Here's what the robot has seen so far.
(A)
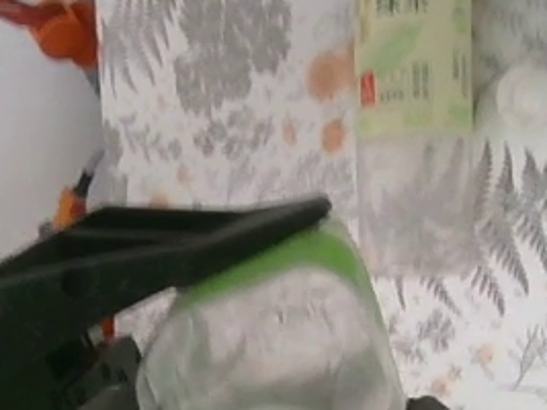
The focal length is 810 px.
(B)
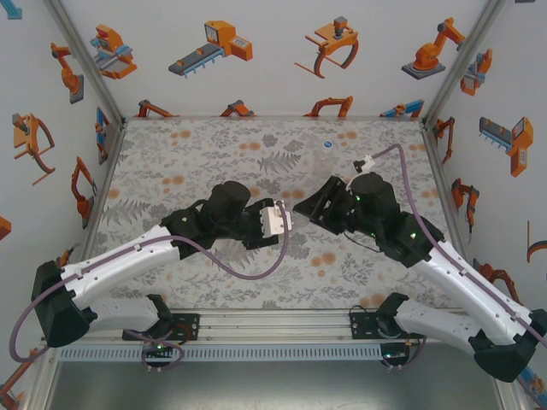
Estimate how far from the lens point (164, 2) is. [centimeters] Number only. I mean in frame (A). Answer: 68.3
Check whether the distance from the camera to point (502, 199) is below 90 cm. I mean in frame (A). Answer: Yes
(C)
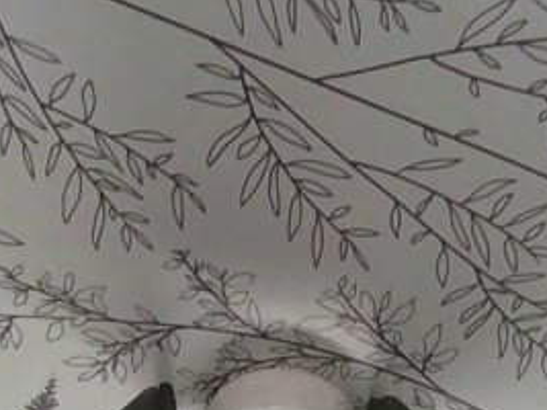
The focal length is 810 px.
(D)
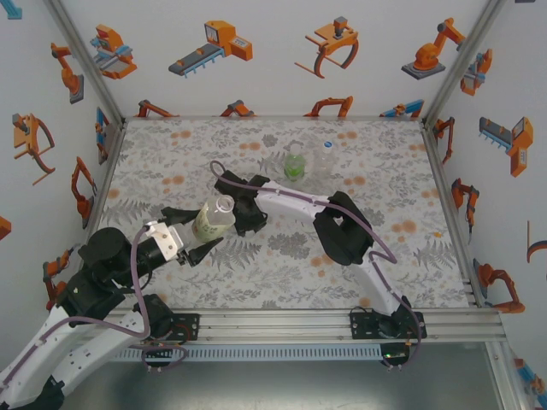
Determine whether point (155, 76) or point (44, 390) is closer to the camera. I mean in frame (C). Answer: point (155, 76)
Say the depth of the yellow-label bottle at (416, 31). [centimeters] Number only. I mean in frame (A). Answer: 40.5
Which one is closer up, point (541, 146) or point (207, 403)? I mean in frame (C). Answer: point (541, 146)
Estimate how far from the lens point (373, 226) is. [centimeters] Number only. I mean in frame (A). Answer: 50.3
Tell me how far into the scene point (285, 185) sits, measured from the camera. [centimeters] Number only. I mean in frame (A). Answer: 56.9
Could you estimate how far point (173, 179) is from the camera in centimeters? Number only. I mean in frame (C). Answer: 12.9
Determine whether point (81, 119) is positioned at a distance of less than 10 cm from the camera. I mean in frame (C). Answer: No
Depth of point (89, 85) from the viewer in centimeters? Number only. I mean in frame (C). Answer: 12.3
